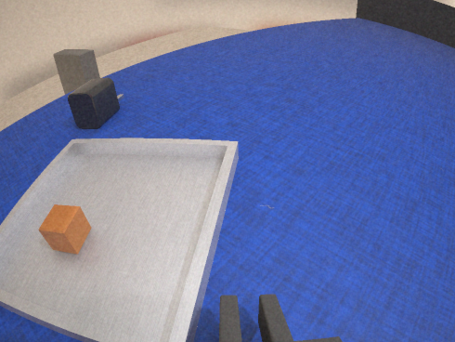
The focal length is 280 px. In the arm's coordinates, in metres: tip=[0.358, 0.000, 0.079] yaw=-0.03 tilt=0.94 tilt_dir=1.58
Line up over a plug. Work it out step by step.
Plug: pixel (94, 103)
Going straight down, the gripper lands at: (247, 321)
Gap right in the image ≈ -0.139 m
Gap up in the image ≈ 0.199 m
Image right, in the arm's axes = (cos(yaw), sin(yaw)) = (cos(-0.03), sin(-0.03)) = (1.000, -0.030)
Image up, in the arm's axes = (-sin(yaw), cos(yaw)) = (0.030, 1.000)
Move = gap right × image right + gap up × image up = -0.139 × (1.000, -0.030) + 0.199 × (0.030, 1.000) = (-0.133, 0.203) m
New position = tip + move = (0.358, 0.000) + (-0.133, 0.203) = (0.225, 0.203) m
Length of the move = √((-0.133)² + 0.203²) = 0.243 m
Lined up already (within 0.02 m)? 0.243 ≥ 0.02, so no
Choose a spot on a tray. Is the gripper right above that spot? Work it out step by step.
Tray: pixel (121, 245)
Going straight down, the gripper lands at: (247, 321)
Gap right in the image ≈ -0.070 m
Gap up in the image ≈ 0.045 m
Image right, in the arm's axes = (cos(yaw), sin(yaw)) = (cos(-0.03), sin(-0.03)) = (1.000, -0.030)
Image up, in the arm's axes = (-sin(yaw), cos(yaw)) = (0.030, 1.000)
Move = gap right × image right + gap up × image up = -0.070 × (1.000, -0.030) + 0.045 × (0.030, 1.000) = (-0.069, 0.047) m
New position = tip + move = (0.358, 0.000) + (-0.069, 0.047) = (0.289, 0.047) m
Length of the move = √((-0.069)² + 0.047²) = 0.083 m
Lined up (within 0.02 m)? 0.083 ≥ 0.02, so no
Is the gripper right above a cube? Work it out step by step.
Cube: pixel (65, 229)
Going straight down, the gripper lands at: (247, 321)
Gap right in the image ≈ -0.098 m
Gap up in the image ≈ 0.041 m
Image right, in the arm's axes = (cos(yaw), sin(yaw)) = (cos(-0.03), sin(-0.03)) = (1.000, -0.030)
Image up, in the arm's axes = (-sin(yaw), cos(yaw)) = (0.030, 1.000)
Move = gap right × image right + gap up × image up = -0.098 × (1.000, -0.030) + 0.041 × (0.030, 1.000) = (-0.097, 0.044) m
New position = tip + move = (0.358, 0.000) + (-0.097, 0.044) = (0.261, 0.044) m
Length of the move = √((-0.097)² + 0.044²) = 0.107 m
Lined up (within 0.02 m)? 0.107 ≥ 0.02, so no
